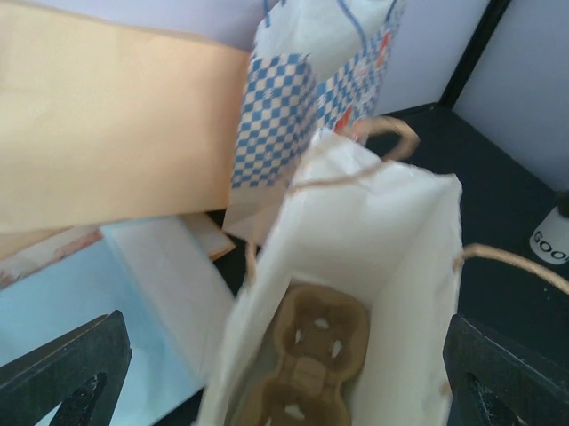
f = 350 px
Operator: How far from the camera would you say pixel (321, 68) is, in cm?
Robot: 53.8 centimetres
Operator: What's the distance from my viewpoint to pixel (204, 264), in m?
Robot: 0.444 metres
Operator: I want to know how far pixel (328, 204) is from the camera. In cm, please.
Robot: 30.3 centimetres
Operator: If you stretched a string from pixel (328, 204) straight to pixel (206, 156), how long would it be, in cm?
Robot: 20.9 centimetres
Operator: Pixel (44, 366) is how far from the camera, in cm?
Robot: 6.5 centimetres
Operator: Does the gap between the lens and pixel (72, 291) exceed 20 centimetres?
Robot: Yes
